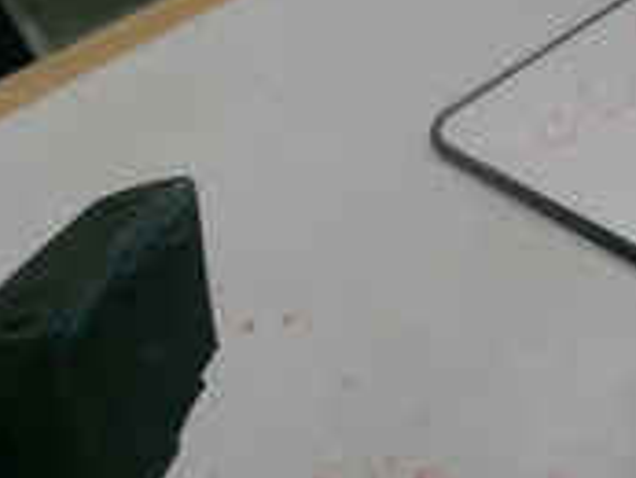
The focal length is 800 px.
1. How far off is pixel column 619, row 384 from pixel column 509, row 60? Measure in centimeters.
Looks like 17.2 centimeters.
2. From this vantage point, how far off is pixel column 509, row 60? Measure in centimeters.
Approximately 32.3 centimeters.
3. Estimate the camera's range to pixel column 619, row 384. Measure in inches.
7.5 inches, roughly.
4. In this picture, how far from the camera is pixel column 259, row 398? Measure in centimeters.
Maybe 22.7 centimeters.
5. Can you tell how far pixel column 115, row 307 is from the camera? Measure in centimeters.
Approximately 8.7 centimeters.
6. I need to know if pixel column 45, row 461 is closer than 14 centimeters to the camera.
Yes.
